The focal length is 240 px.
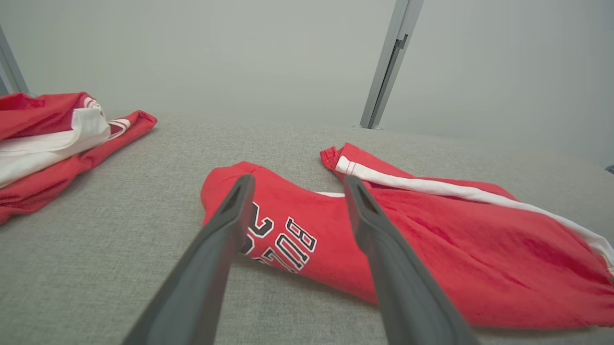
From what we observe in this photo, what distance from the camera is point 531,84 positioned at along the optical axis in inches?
26.53

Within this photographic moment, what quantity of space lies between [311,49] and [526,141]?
79.9 centimetres

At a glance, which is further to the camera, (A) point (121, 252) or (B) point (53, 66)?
(B) point (53, 66)

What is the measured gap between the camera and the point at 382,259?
68 mm

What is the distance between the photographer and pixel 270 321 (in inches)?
5.84

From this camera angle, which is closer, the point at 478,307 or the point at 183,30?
the point at 478,307

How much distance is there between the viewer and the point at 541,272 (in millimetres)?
166

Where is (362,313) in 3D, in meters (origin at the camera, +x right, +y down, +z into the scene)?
(0.039, 0.101, 0.159)

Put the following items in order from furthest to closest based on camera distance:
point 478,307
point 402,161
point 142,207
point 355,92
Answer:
point 355,92, point 402,161, point 142,207, point 478,307

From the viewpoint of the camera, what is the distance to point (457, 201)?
8.18 inches

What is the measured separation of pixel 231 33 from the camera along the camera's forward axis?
573 mm

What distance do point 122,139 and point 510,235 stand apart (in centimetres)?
39.7

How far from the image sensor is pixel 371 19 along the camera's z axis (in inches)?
22.40

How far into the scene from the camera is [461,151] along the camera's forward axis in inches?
14.86

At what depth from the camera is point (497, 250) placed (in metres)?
0.175

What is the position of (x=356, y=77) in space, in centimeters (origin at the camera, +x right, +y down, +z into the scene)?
(14.2, -24.8, 65.0)

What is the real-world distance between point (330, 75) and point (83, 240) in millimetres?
610

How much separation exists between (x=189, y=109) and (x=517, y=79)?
973 mm

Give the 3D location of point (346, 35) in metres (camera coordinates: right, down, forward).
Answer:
(0.102, -0.332, 0.586)

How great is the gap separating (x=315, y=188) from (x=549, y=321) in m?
0.206

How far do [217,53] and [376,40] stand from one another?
1.351ft

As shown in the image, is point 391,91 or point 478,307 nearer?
point 478,307

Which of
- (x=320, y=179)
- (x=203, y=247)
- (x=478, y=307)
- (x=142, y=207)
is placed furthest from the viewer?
(x=320, y=179)
